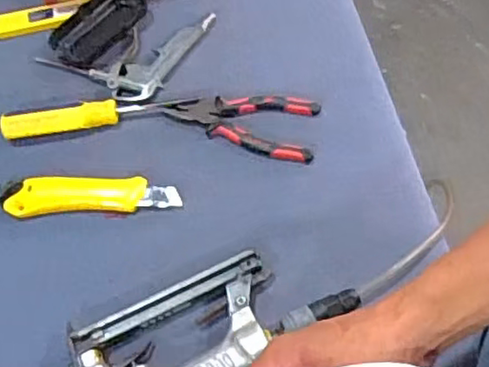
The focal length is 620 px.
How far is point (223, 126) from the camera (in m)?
0.621
